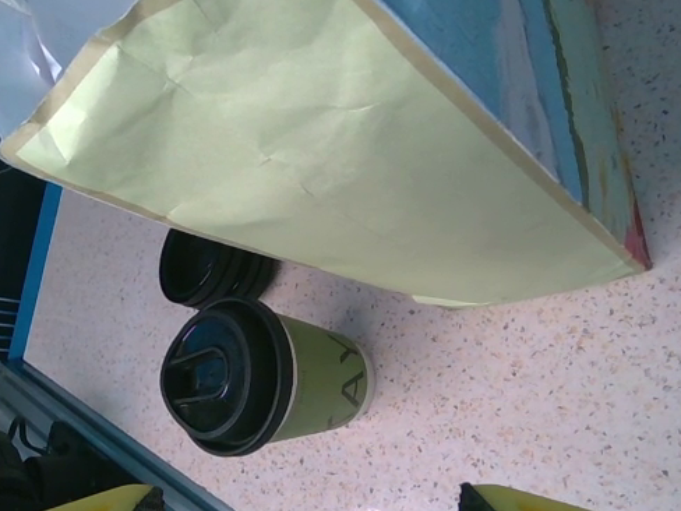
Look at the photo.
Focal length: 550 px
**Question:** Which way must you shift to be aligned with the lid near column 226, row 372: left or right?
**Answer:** Left.

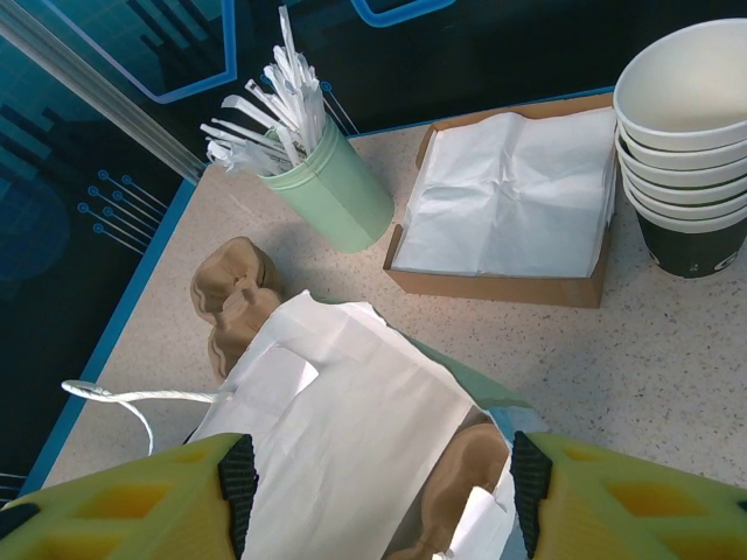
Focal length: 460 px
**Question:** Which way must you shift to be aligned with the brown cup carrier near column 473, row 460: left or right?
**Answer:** Right.

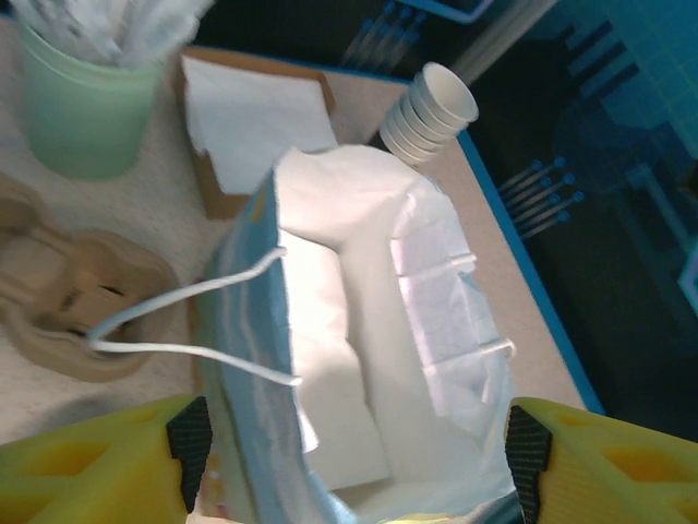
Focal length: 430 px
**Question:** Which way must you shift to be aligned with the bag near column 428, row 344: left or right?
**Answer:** Right.

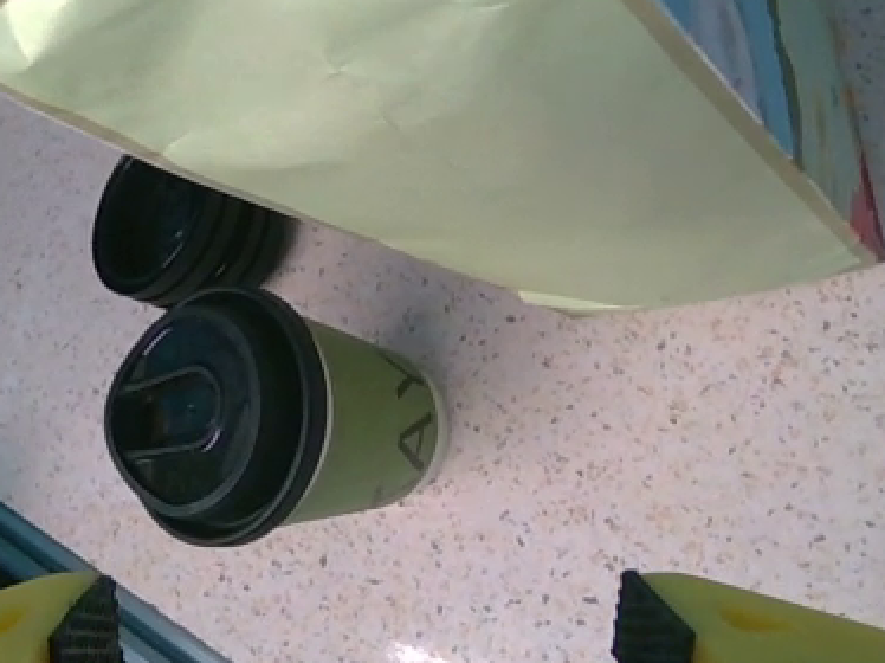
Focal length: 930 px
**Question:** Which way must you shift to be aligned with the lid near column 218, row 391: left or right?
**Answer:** Left.

